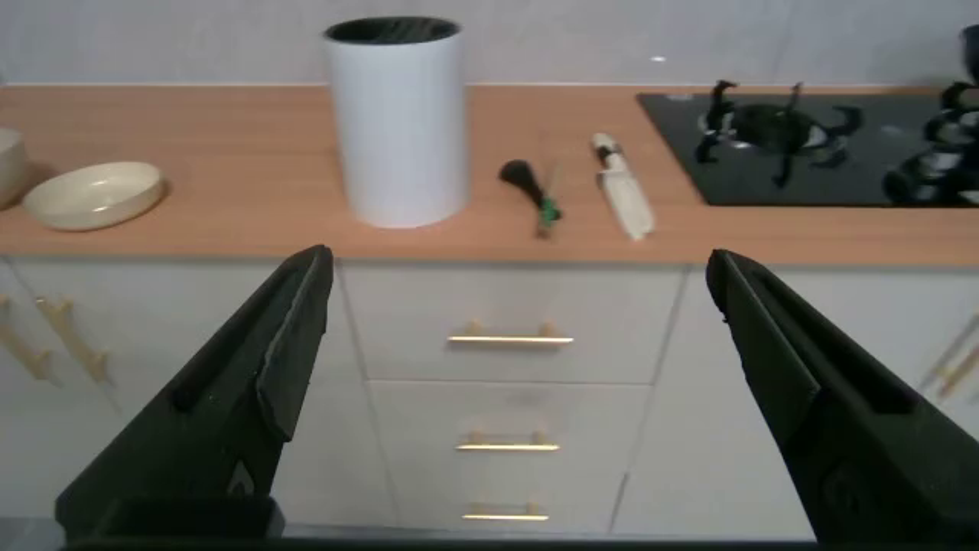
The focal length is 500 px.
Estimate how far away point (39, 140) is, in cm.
76.9
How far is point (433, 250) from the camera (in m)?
0.518
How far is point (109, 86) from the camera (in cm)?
100.6
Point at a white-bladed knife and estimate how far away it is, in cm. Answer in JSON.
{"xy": [621, 185], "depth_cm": 60.2}
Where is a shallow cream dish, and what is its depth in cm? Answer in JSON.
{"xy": [92, 193], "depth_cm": 61.3}
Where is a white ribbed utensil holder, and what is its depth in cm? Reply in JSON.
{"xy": [398, 117], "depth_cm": 47.2}
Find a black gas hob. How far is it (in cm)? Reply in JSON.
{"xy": [811, 138], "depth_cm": 71.8}
